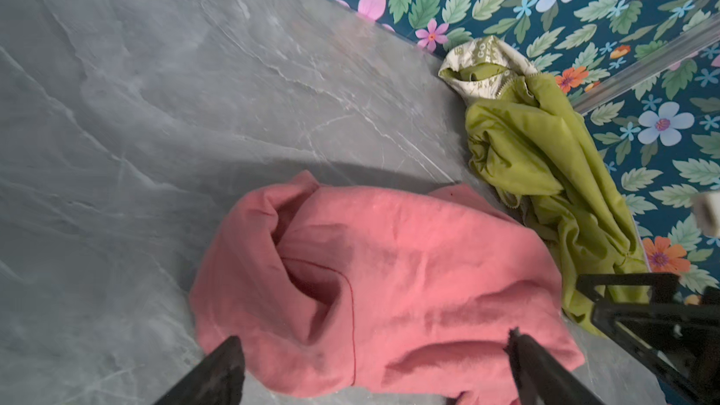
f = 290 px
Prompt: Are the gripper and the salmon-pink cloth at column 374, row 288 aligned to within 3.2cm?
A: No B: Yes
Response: A

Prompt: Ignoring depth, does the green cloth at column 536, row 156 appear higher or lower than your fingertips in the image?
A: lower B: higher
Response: B

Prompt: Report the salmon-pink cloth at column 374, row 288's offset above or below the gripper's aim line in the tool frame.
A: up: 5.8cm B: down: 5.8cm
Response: B

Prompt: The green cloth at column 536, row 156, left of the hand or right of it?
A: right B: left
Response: A

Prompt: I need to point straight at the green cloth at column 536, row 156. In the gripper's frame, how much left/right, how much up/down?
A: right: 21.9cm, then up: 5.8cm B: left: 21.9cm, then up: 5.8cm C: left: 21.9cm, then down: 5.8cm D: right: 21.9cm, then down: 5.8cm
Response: D

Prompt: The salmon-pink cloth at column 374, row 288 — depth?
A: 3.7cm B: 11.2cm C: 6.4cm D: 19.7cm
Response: D

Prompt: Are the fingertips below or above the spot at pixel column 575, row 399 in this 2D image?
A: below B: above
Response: B

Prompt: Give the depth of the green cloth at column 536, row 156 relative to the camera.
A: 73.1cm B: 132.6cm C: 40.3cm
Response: C

